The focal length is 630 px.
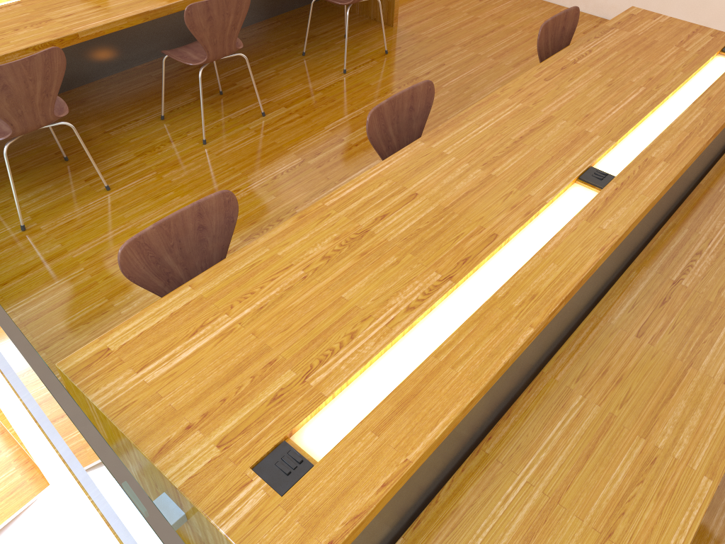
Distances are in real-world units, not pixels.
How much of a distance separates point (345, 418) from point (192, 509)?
1.18 ft

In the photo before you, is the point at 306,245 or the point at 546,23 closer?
the point at 306,245

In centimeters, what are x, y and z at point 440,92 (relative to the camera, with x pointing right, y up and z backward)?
(47, 107, -376)

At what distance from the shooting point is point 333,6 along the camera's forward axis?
4717mm

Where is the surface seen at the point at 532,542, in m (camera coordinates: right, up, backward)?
(0.40, -0.64, -1.47)

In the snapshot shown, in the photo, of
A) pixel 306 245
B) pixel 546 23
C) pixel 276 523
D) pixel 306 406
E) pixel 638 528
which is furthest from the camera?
pixel 546 23

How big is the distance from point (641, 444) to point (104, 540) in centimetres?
167

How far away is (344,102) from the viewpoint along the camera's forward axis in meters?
3.63

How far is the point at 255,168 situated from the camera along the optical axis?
122 inches

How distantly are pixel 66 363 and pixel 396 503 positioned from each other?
2.63 feet

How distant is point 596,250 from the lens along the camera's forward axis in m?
1.78

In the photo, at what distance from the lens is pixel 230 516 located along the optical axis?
1175mm

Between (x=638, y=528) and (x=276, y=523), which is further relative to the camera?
(x=638, y=528)

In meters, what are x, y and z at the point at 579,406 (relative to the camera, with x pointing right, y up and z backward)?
(0.61, -0.38, -1.76)

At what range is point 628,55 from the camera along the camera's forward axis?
9.11 feet

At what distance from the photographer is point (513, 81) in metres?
2.55

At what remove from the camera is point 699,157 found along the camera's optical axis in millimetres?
2368

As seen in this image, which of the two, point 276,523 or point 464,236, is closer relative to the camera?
point 276,523

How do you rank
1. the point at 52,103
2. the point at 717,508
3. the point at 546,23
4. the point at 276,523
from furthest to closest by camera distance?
the point at 546,23
the point at 52,103
the point at 717,508
the point at 276,523

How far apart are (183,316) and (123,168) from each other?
1.79 metres

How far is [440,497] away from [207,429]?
0.61 m

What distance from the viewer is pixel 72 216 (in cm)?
277

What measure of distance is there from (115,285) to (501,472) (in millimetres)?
1647
